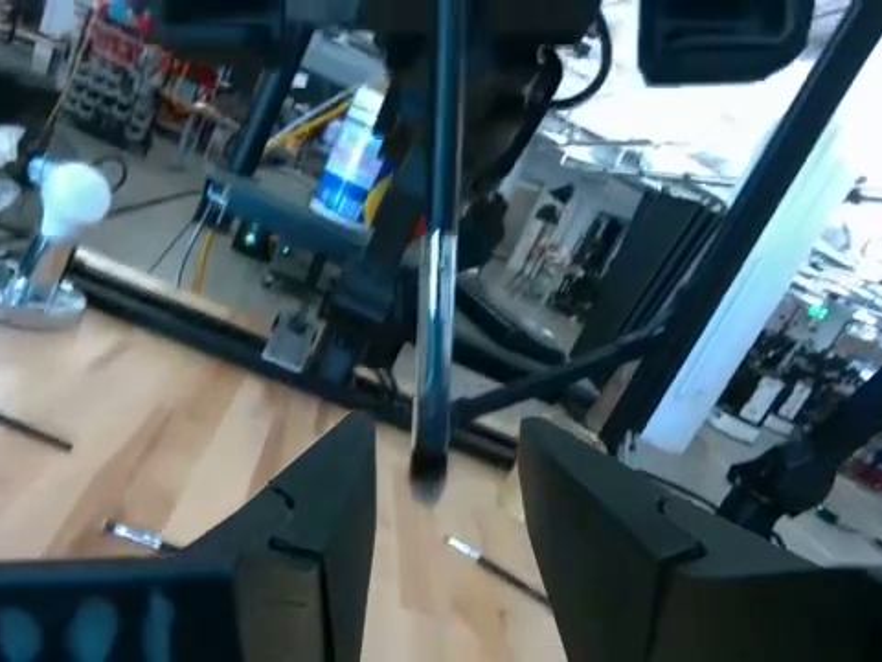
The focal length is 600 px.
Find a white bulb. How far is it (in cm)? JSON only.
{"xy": [76, 190], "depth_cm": 54.1}
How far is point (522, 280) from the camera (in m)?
4.33
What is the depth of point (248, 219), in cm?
101.1
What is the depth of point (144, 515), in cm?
40.0
